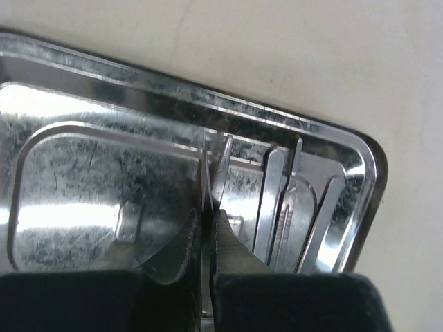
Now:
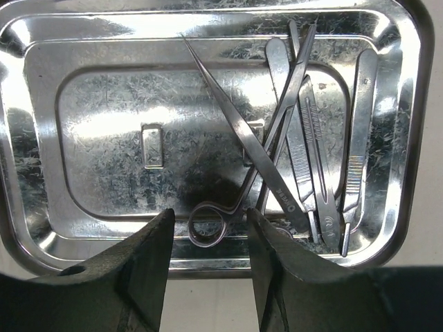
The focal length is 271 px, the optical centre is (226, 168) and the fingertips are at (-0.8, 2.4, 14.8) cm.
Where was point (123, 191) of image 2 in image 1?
[82, 263]
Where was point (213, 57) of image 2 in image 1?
[214, 150]
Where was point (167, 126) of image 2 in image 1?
[150, 205]
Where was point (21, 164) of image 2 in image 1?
out of view
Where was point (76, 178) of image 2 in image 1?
[25, 242]
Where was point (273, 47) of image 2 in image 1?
[274, 157]
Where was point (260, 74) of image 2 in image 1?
[252, 174]
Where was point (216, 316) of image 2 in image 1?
out of view
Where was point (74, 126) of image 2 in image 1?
[38, 191]
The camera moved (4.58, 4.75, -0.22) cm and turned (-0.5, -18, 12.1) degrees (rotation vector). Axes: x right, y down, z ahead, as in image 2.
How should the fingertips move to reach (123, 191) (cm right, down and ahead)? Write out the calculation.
Match in image 1: (82, 263)
Lens distortion: small
Without the rotation = (82, 263) rotated by (0.5, 18, -12.1) degrees = (198, 269)
Disparity in y = 269 − 191 = 78 px
Pixels from centre = 269 − 168 = 101 px
Depth = (focal length × move down − pixels from centre × move ahead) ÷ disparity = (271 × 4.75 − 101 × (-0.22)) ÷ 78 = (1287.25 − (-22.22)) ÷ 78 = 1309.47 ÷ 78 = 16.8 cm
Right of the camera = (x − centre x) × depth ÷ focal length = (123 − 226) × 16.8 ÷ 271 = -6.4 cm
Down from the camera = (y − centre y) × depth ÷ focal length = (191 − 168) × 16.8 ÷ 271 = 1.4 cm
Offset = (right, down, depth) − fingertips = (-6.4, 1.4, 16.8) − (-0.8, 2.4, 14.8) = (-5.6, -1.0, 2.0) cm
Is that point where the fingertips would close? no
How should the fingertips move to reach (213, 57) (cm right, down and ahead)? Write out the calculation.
Match in image 1: (214, 150)
Lens distortion: small
Without the rotation = (214, 150) rotated by (0.5, 18, -12.1) degrees = (296, 141)
Disparity in y = 141 − 57 = 84 px
Pixels from centre = 141 − 168 = -27 px
Depth = (focal length × move down − pixels from centre × move ahead) ÷ disparity = (271 × 4.75 − (-27) × (-0.22)) ÷ 84 = (1287.25 − 5.94) ÷ 84 = 1281.31 ÷ 84 = 15.3 cm
Right of the camera = (x − centre x) × depth ÷ focal length = (213 − 226) × 15.3 ÷ 271 = -0.7 cm
Down from the camera = (y − centre y) × depth ÷ focal length = (57 − 168) × 15.3 ÷ 271 = -6.3 cm
Offset = (right, down, depth) − fingertips = (-0.7, -6.3, 15.3) − (-0.8, 2.4, 14.8) = (0.1, -8.7, 0.5) cm
Is that point where the fingertips would close? no
